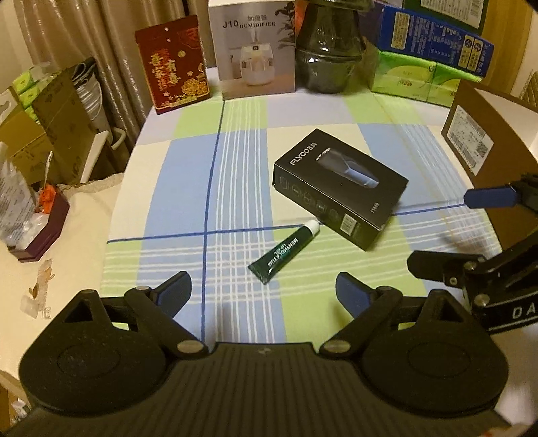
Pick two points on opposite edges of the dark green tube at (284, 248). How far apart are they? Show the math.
Physical size ≈ 8.2 cm
Edges: (256, 276), (315, 219)
Size in pixels = √((315 - 256)² + (276 - 219)²) = 82 px
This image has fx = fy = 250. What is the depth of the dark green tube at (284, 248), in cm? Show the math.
Depth = focal length · physical size / size in pixels = 250 · 8.2 / 82 = 25.0 cm
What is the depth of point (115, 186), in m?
0.685
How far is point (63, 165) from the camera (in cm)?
70.2
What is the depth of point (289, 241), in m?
0.238
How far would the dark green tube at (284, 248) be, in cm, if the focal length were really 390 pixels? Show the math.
Depth = focal length · physical size / size in pixels = 390 · 8.2 / 82 = 39.0 cm
